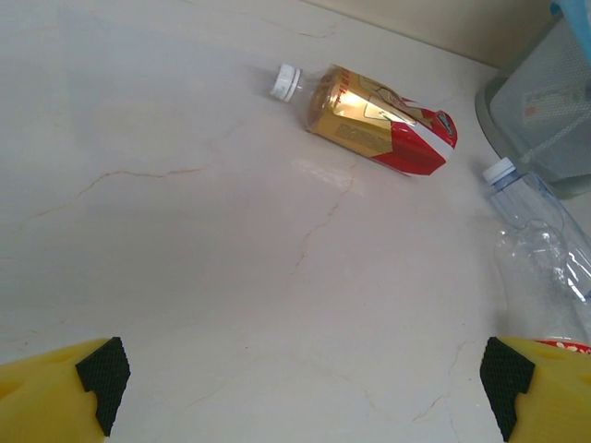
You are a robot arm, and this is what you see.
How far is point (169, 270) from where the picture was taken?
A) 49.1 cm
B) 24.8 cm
B)
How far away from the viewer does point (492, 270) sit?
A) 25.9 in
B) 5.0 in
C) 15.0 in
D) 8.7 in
C)
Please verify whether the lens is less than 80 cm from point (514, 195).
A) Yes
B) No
A)
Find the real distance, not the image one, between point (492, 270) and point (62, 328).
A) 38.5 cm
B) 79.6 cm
A)
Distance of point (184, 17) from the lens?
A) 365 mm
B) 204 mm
A)
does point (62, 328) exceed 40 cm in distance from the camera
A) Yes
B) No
B)
